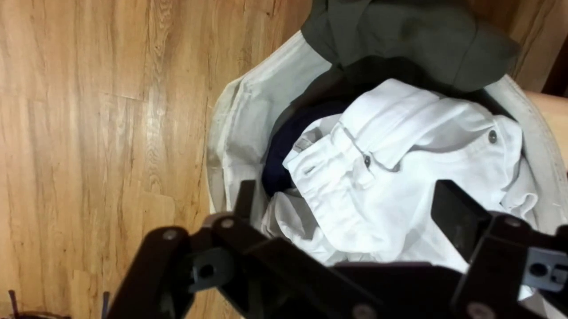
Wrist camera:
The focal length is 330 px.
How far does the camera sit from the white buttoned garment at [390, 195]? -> It's 0.256 m away.
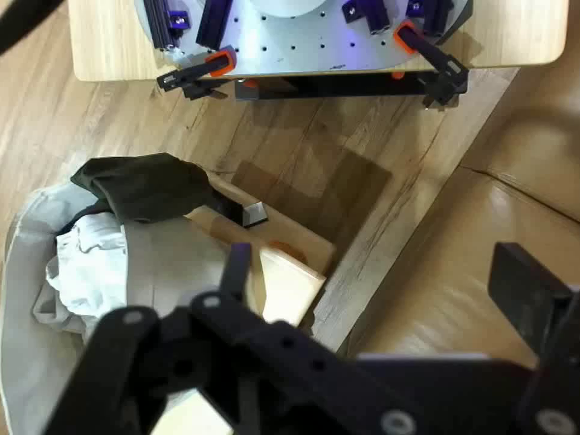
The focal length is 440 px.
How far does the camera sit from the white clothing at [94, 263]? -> It's 0.738 m away.
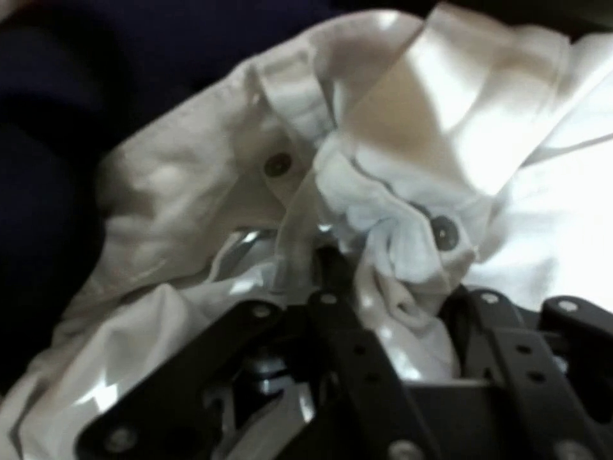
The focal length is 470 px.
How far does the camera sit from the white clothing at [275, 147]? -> It's 0.153 m away.
